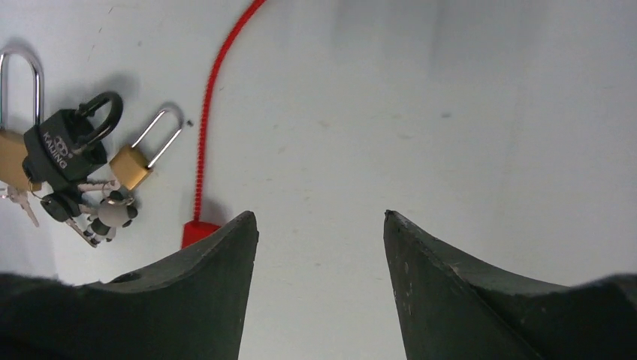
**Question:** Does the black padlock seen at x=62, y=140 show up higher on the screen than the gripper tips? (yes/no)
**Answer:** yes

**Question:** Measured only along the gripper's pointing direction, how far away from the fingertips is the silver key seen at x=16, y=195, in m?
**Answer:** 0.111 meters

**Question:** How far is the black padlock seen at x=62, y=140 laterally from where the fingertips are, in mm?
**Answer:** left by 209 millimeters

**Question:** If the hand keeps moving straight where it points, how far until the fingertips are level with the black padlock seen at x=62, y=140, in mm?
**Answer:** 108 millimeters

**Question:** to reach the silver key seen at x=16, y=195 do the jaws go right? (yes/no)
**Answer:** no

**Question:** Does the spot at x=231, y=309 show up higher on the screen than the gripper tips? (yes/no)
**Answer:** no

